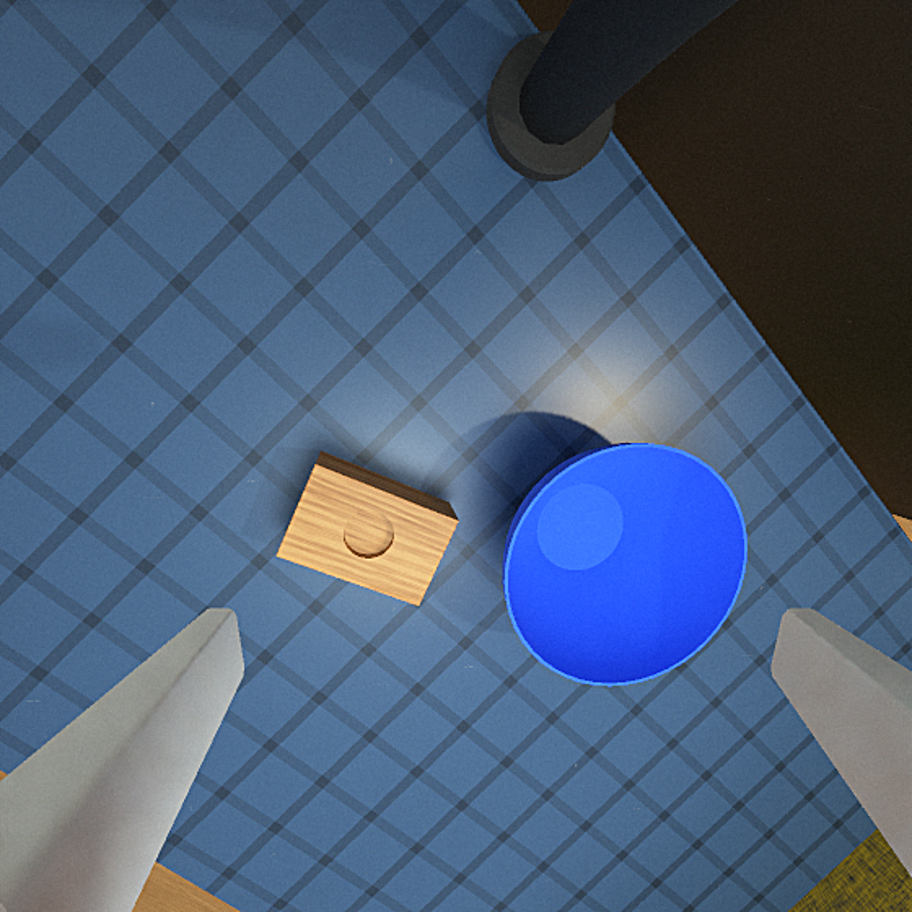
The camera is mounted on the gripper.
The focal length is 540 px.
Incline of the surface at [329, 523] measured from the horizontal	0 degrees
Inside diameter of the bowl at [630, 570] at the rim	18 centimetres
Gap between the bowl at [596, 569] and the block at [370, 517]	4 centimetres
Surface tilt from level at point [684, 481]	66 degrees
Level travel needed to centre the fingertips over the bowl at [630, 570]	18 centimetres
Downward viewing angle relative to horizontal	75 degrees
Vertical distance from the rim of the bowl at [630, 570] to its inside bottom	9 centimetres
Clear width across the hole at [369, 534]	4 centimetres
